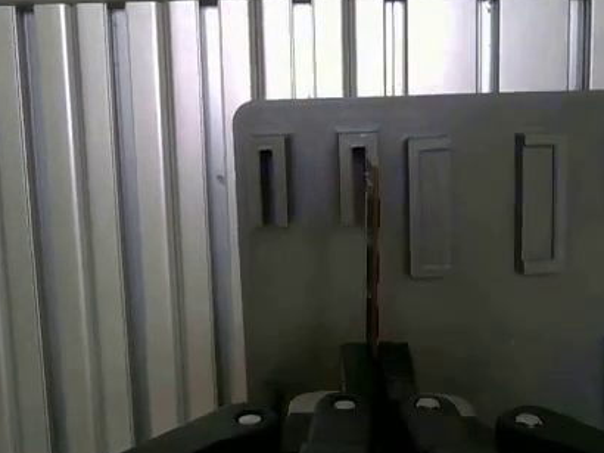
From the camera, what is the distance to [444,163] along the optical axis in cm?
23.4

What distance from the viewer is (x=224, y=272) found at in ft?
0.87

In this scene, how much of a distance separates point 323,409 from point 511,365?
0.17 m

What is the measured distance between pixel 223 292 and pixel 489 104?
0.469ft

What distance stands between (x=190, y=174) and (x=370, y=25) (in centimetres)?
10.1

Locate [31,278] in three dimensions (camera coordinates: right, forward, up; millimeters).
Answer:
(-123, 270, -23)

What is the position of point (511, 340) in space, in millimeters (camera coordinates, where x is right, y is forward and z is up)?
(93, 256, -50)

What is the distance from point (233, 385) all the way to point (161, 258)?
2.65 inches

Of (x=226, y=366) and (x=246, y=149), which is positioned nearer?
(x=246, y=149)

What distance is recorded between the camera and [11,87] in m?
0.26

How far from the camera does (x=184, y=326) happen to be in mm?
271

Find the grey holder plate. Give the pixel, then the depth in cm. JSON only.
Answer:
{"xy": [488, 329], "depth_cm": 25.6}

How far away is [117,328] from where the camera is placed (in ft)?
0.90

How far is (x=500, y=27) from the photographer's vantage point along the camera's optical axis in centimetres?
23.9

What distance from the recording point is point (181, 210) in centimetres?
26.2

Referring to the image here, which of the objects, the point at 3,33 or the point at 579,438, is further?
the point at 3,33

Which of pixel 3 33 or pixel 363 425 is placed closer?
pixel 363 425

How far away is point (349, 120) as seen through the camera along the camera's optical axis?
0.24m
